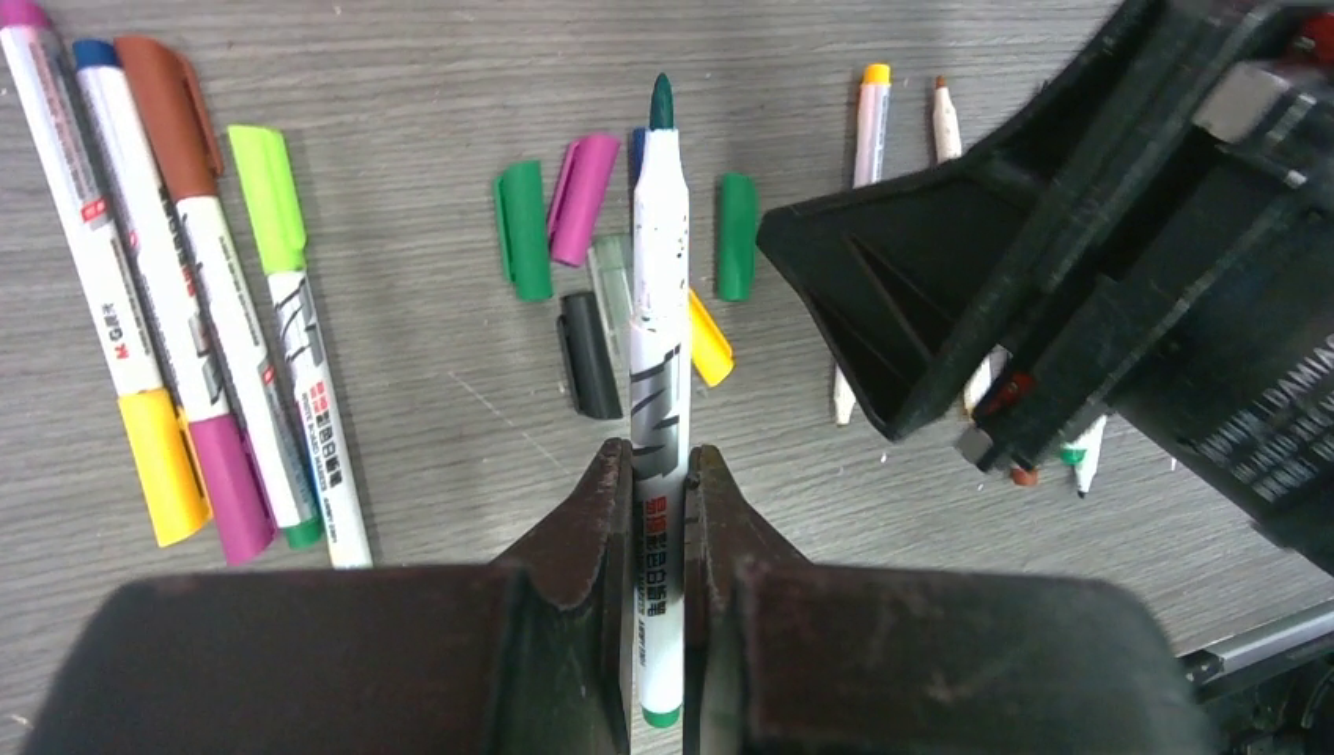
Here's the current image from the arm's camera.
Question: Let me know the length of the yellow cap at x=178, y=507. I need it in cm. A rough figure will do. Answer in a sentence.
Answer: The length of the yellow cap at x=178, y=507 is about 4 cm.

Question: Depth reading at the yellow cap at x=178, y=507 (cm)? A rough figure will do. Answer in a sentence.
Answer: The yellow cap at x=178, y=507 lies at roughly 18 cm from the camera.

Question: What is the distance between the camera and the purple cap at x=590, y=156 (cm)? A rough figure will do. Answer in a sentence.
Answer: The purple cap at x=590, y=156 lies at roughly 21 cm from the camera.

